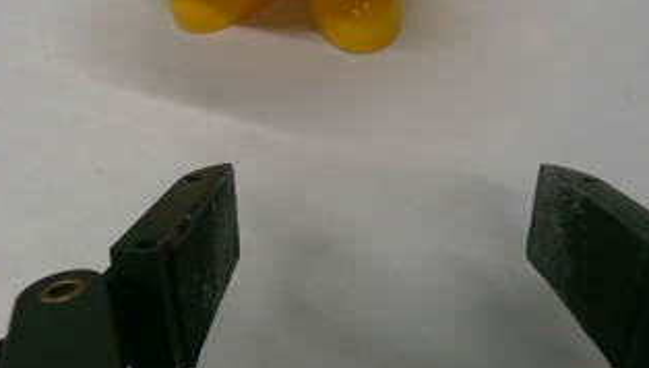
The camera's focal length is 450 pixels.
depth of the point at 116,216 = 0.135 m
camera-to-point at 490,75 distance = 0.147 m
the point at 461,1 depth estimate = 0.167 m
